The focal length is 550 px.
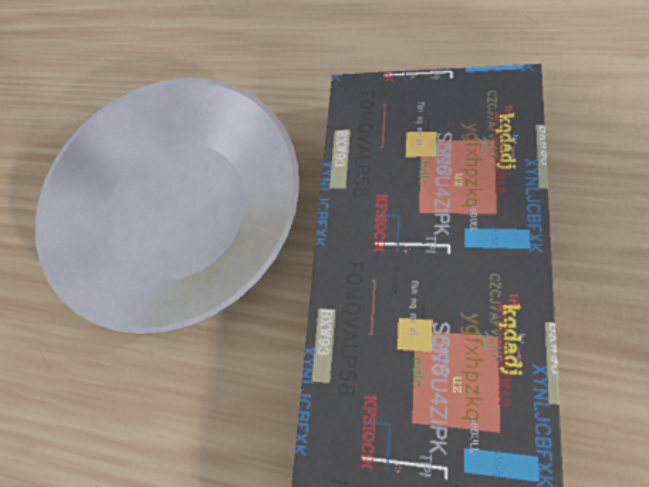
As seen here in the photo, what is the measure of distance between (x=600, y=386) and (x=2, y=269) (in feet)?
1.06

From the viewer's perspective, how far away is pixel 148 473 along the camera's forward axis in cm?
26.2

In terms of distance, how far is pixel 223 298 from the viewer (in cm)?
26.9

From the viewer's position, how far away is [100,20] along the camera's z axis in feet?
1.25

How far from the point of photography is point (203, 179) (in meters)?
0.32

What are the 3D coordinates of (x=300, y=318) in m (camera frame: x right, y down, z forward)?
(-0.013, 0.038, 0.282)

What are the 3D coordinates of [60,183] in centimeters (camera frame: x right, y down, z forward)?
(-15.5, -3.5, 31.1)

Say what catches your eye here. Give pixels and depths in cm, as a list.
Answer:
- plate (166, 205): 31.3 cm
- box (426, 347): 24.0 cm

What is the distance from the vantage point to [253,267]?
0.28 meters

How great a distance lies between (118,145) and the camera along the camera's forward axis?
12.79 inches

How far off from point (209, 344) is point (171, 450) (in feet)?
0.18

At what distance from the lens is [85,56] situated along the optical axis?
371 millimetres

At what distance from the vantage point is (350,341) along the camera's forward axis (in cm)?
24.5
